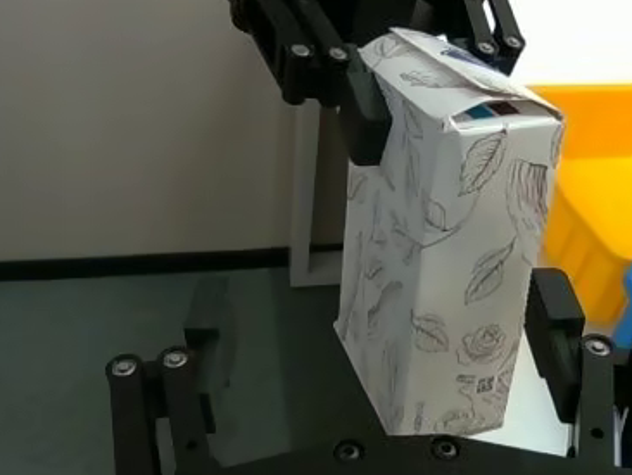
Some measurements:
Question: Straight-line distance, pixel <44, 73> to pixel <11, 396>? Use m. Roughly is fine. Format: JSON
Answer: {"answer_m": 0.59}

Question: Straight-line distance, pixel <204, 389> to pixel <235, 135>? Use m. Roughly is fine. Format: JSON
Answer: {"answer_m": 1.15}

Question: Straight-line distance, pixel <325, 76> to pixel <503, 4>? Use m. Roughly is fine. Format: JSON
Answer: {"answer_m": 0.07}

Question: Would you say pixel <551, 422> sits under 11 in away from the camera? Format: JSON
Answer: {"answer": false}

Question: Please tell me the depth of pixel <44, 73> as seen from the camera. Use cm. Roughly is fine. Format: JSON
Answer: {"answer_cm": 115}

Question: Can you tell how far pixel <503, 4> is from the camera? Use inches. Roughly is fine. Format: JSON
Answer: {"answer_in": 9}

